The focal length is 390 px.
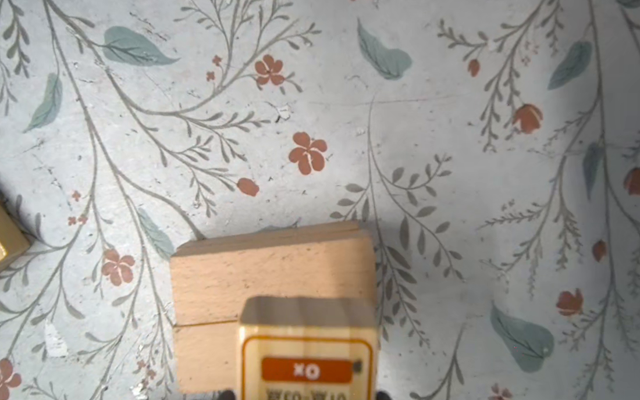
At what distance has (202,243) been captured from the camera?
0.162 metres

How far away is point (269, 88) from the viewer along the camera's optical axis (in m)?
0.165

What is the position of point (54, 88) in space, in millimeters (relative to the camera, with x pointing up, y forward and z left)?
(45, 163, 114)

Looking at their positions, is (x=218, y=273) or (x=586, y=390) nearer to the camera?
(x=218, y=273)

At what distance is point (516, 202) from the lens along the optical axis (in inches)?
6.74

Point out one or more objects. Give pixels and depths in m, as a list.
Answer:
- printed block (305,335): 0.078 m

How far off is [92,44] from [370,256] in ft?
0.464

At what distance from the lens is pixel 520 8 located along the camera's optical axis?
6.44 inches

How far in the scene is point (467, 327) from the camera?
176 millimetres

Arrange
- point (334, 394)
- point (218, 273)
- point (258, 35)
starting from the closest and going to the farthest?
point (334, 394) → point (218, 273) → point (258, 35)

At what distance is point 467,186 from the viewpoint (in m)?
0.170

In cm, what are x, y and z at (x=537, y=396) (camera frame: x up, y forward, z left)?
(-8.2, 18.0, -9.6)

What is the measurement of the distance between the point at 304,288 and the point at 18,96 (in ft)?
0.474

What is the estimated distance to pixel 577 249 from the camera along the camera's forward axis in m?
0.174

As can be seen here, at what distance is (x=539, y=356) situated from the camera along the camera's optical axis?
0.584 ft

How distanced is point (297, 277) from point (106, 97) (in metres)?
0.109

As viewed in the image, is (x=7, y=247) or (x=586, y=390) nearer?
(x=7, y=247)

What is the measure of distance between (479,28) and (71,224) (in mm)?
192
